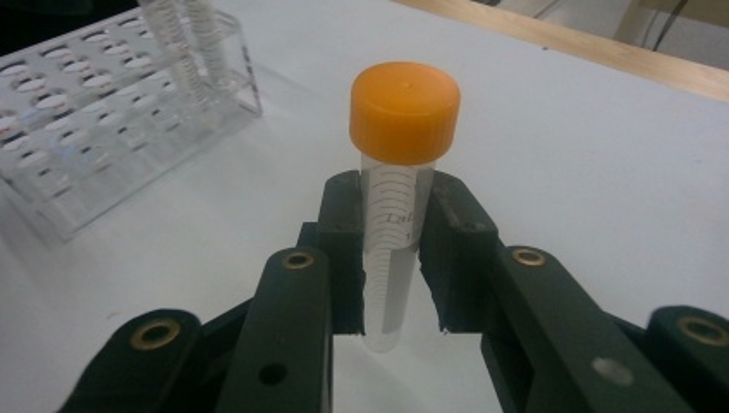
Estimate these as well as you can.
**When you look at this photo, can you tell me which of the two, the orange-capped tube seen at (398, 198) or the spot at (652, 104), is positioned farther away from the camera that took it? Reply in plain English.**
Between the orange-capped tube seen at (398, 198) and the spot at (652, 104), the object deeper in the scene is the spot at (652, 104).

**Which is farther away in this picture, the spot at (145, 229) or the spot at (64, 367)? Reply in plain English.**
Of the spot at (145, 229) and the spot at (64, 367), the one with the larger depth is the spot at (145, 229).

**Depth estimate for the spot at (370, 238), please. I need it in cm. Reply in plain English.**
Judging by eye, the spot at (370, 238) is 8.8 centimetres from the camera.

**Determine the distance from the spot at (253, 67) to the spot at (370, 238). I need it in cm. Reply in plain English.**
The spot at (253, 67) and the spot at (370, 238) sit about 29.8 centimetres from each other.

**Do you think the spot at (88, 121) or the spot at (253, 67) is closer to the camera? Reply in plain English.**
Comparing the spot at (88, 121) with the spot at (253, 67), the nearer to the camera is the spot at (88, 121).

